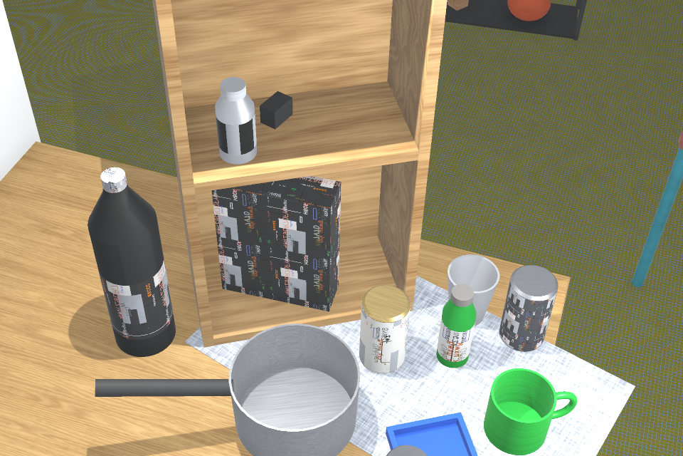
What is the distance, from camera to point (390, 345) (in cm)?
129.0

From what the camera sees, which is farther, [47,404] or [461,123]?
[461,123]

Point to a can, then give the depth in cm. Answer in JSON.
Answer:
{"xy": [383, 328], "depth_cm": 126.2}

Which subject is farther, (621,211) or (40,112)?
(40,112)

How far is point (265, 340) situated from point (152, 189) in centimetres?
44.4

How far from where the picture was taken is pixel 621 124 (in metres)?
2.73

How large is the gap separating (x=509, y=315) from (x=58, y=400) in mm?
639

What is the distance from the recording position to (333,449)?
1223 mm

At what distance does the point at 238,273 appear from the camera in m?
1.39

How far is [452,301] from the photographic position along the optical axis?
1.27m

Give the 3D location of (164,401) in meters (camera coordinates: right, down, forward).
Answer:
(-0.244, 0.239, 1.300)

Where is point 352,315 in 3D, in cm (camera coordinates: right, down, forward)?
(1.6, 13.0, 139.6)

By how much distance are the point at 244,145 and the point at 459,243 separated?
1.31 meters

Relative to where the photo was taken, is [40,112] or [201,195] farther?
[40,112]

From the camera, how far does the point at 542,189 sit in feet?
8.29

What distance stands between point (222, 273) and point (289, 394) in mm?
215

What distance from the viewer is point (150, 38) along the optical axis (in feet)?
9.81

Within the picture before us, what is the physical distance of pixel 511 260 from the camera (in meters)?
2.34
